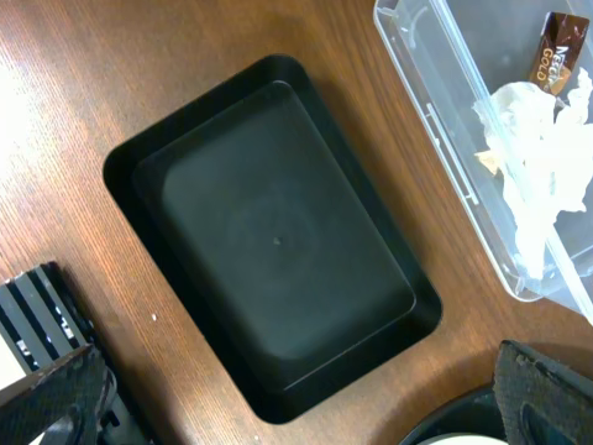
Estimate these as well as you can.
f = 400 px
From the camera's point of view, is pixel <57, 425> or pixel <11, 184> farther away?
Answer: pixel <11, 184>
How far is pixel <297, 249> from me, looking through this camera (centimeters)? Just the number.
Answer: 37.0
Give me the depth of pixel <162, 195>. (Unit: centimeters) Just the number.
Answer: 36.0
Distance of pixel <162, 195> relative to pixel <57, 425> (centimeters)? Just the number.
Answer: 29.5
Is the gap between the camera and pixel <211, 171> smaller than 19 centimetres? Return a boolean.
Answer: false
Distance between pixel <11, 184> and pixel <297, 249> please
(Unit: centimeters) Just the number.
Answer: 25.7
